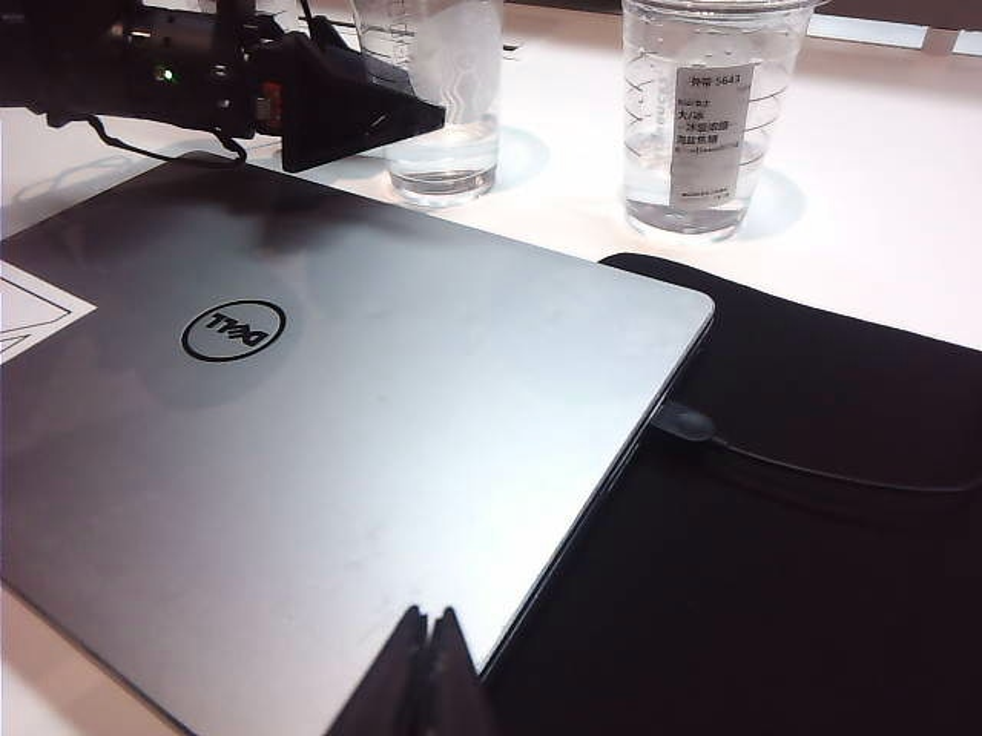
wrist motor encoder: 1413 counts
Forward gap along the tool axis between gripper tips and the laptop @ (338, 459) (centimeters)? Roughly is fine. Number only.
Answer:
12
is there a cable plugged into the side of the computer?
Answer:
yes, a dark one
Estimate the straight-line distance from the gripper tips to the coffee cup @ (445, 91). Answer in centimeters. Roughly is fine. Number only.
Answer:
32
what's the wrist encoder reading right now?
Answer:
The wrist motor encoder reads 1413 counts.
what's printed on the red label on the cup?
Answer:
label's white/grey, not red; mostly Chinese text
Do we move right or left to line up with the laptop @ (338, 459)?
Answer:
left
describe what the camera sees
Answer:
A closed silver Dell laptop sits on a white table partly over a black mat, with clear plastic cups and a black robotic gripper behind it and another gripper's tips at the bottom edge.
